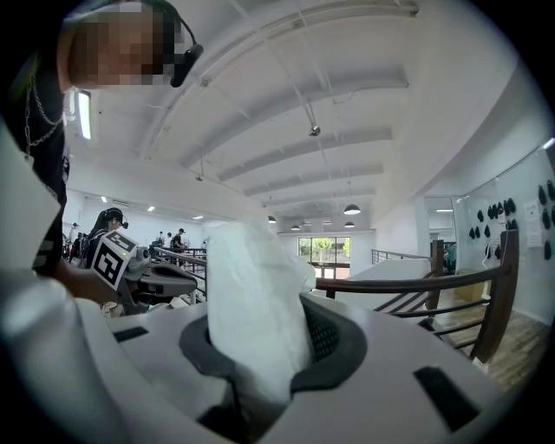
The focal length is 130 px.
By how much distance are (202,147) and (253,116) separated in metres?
1.683

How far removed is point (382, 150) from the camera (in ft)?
8.780

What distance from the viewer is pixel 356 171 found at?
12.323 ft

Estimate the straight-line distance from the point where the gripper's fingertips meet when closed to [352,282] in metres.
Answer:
0.854

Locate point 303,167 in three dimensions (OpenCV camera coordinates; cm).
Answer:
(90.5, -195.2, 407.4)

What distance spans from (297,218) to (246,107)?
571.4 centimetres

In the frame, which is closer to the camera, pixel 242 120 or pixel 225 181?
pixel 242 120

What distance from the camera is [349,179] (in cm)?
421.2

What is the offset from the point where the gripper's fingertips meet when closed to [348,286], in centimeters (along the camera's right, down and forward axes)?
(45.9, 32.5, 62.2)

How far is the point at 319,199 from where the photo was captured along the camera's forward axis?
563.3 cm

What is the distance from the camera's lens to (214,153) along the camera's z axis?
10.762ft

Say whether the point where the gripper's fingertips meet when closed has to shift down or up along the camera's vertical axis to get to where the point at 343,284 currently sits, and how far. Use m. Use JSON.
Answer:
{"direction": "down", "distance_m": 0.314}

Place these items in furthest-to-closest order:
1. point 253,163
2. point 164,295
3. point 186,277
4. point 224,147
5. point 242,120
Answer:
point 253,163 → point 224,147 → point 242,120 → point 186,277 → point 164,295

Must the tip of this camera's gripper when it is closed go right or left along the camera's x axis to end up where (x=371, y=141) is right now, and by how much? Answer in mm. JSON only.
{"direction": "right", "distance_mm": 2229}

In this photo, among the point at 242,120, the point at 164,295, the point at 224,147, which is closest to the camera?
the point at 164,295

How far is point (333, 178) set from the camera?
4154 millimetres

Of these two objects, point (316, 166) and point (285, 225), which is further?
point (285, 225)

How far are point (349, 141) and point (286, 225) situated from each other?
5041mm

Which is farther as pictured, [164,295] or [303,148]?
[303,148]

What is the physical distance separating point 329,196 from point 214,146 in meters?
4.742

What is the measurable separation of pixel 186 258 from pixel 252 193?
4.419 metres

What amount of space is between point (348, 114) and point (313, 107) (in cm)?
73.9

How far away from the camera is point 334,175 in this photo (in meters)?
4.123

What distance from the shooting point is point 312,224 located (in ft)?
22.199

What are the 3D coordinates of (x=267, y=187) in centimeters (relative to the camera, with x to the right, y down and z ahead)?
(-37.6, -162.7, 532.3)

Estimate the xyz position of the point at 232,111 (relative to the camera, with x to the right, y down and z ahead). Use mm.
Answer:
(-827, -2187, 1945)

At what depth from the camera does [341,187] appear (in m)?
4.924
